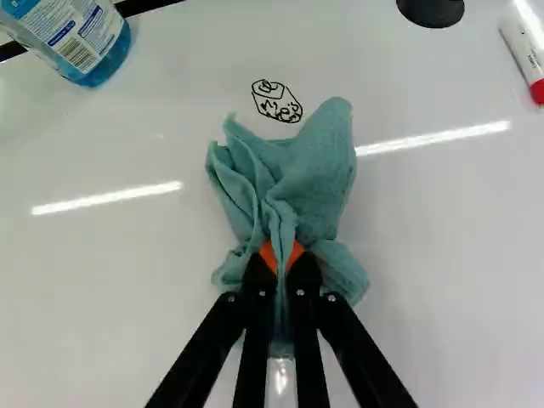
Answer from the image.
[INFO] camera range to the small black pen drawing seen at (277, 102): 24.7 cm.
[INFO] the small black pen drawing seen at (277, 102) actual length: 6.9 cm.
